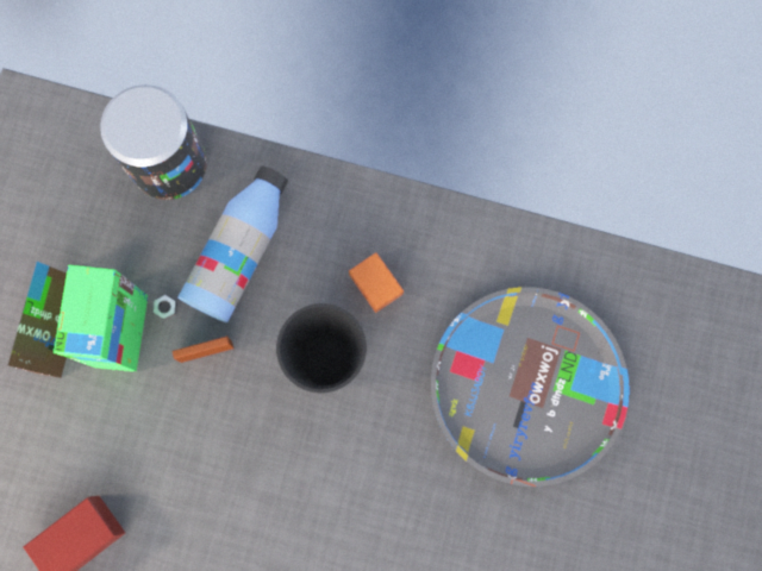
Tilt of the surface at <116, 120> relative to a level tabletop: 0°
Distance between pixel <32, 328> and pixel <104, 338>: 11.0 cm
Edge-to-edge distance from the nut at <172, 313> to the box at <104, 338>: 0.9 cm
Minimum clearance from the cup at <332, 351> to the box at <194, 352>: 5.7 cm
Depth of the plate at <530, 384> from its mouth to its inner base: 1.1 cm
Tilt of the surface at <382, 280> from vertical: 90°
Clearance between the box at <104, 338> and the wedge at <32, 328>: 2.2 cm
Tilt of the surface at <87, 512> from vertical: 89°
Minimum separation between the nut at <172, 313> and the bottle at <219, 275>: 0.9 cm
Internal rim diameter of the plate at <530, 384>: 17.4 cm
